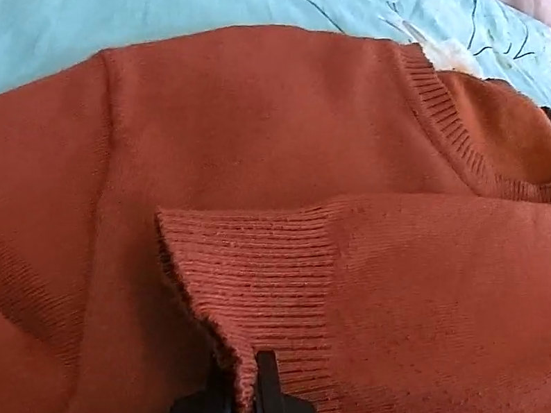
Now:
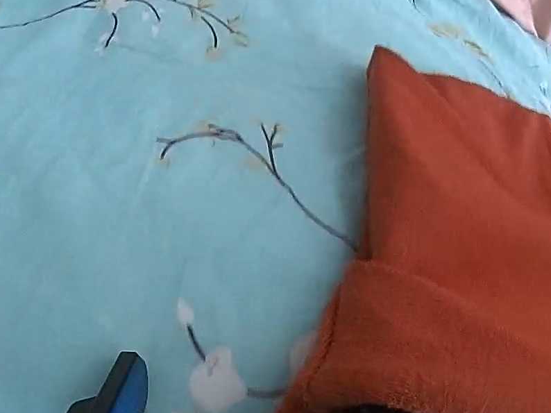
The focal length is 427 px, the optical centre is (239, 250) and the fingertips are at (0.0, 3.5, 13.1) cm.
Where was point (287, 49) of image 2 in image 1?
[1, 71]
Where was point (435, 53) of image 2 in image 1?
[223, 0]
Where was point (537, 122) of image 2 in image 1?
[375, 52]
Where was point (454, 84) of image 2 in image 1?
[240, 36]
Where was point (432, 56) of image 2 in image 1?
[218, 5]
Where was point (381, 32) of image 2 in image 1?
out of view
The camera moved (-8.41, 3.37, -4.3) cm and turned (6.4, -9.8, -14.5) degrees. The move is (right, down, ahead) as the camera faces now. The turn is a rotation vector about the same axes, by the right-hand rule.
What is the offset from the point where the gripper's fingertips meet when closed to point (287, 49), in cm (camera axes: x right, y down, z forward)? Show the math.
Same point in image 1: (1, 71)
Lens distortion: too large to triangulate
Estimated depth ≈ 22.3 cm
Right of the camera ≈ 2.7 cm
Down from the camera ≈ -11.4 cm
From the fingertips = (right, down, depth) − fingertips = (2.7, -11.4, 22.3) − (0.0, 3.5, 13.1) = (2.7, -14.9, 9.2) cm
Would the fingertips close on that exact spot? no
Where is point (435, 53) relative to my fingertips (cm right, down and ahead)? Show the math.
Same point in image 1: (223, 0)
Lens distortion: too large to triangulate
Estimated depth ≈ 26.7 cm
Right of the camera ≈ 14.4 cm
Down from the camera ≈ -14.5 cm
From the fingertips = (right, down, depth) − fingertips = (14.4, -14.5, 26.7) − (0.0, 3.5, 13.1) = (14.4, -18.0, 13.6) cm
Would the fingertips close on that exact spot? no
